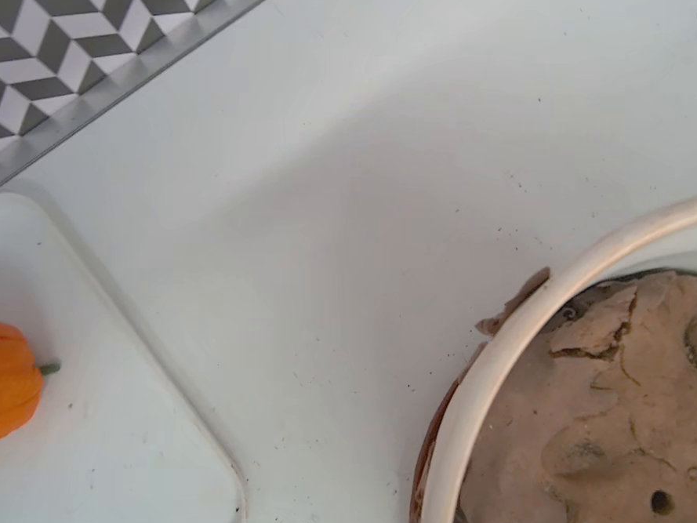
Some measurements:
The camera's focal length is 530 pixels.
Question: For point (383,165) and point (557,437), which is farther from the camera?
Answer: For point (383,165) versus point (557,437), the deeper object is point (383,165).

Question: What distance is point (678,10) from the camera at in centimeters?
Answer: Along the camera's viewing axis, point (678,10) is 32.1 centimeters out.

Question: Which one is farther, camera-wise: point (248,412) or point (350,31)?
Answer: Comparing how far point (248,412) and point (350,31) are from the camera, the farther is point (350,31).

Question: How far is point (187,359) from me, looking through this camera in centimeters?
Answer: Looking through the camera, point (187,359) is about 30.2 centimeters away.

Question: If you measured straight from point (557,437) to point (187,359) with a ruler, what would you get in centimeters?
Answer: In the real scene, point (557,437) and point (187,359) are separated by 20.5 centimeters, point to point.

Question: From where this photo was taken, how far away is point (263,145) in centimeters?
Answer: From where the picture was taken, point (263,145) is about 33.2 centimeters away.

